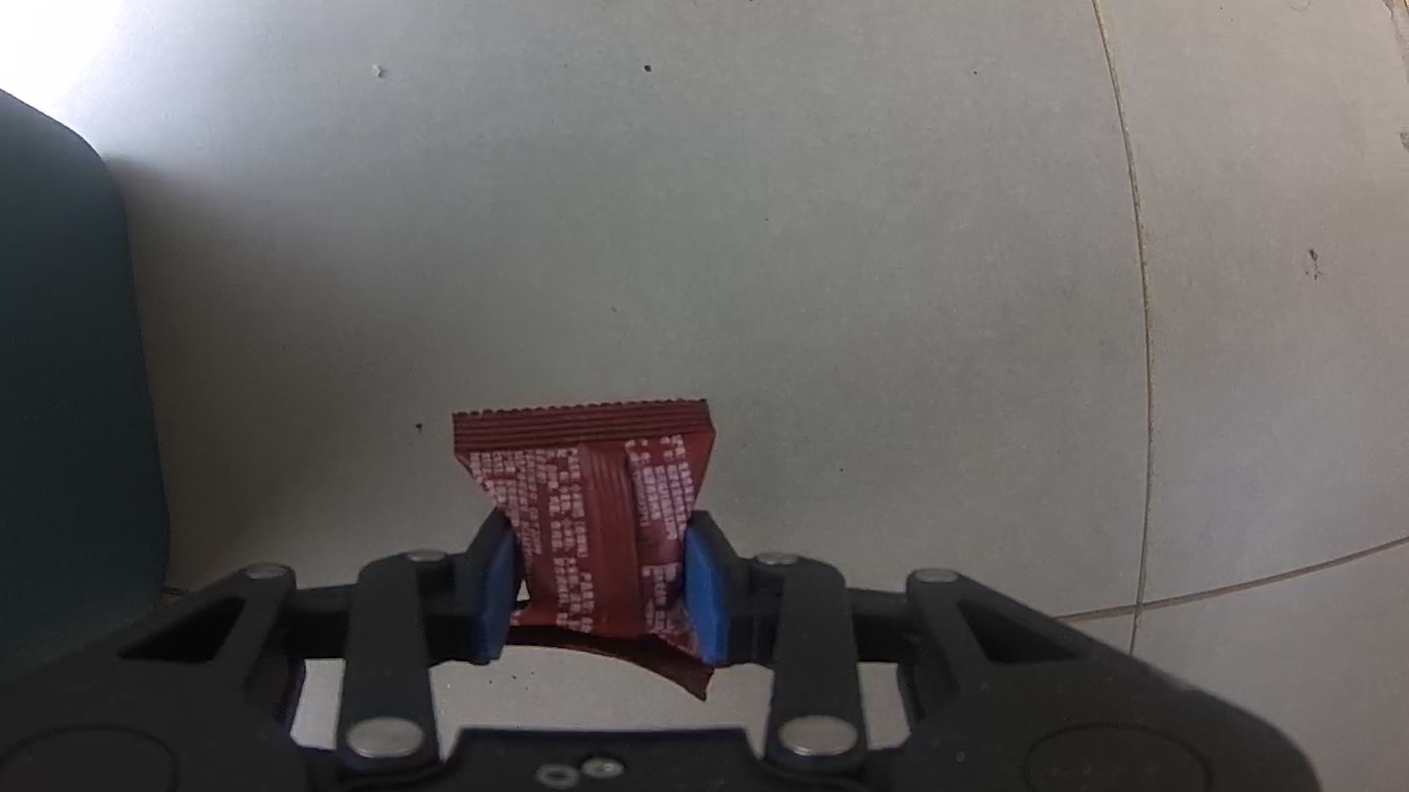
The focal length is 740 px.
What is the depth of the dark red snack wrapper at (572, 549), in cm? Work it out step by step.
Real size ≈ 3.8 cm
Endpoints: (565, 631), (586, 406)
Size in pixels = √((586 - 565)² + (631 - 406)²) = 226 px
Distance = focal length · real size / size in pixels = 740 · 3.8 / 226 = 12.4 cm
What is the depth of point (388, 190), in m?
0.196
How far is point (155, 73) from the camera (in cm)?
20.7
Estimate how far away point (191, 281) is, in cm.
19.9
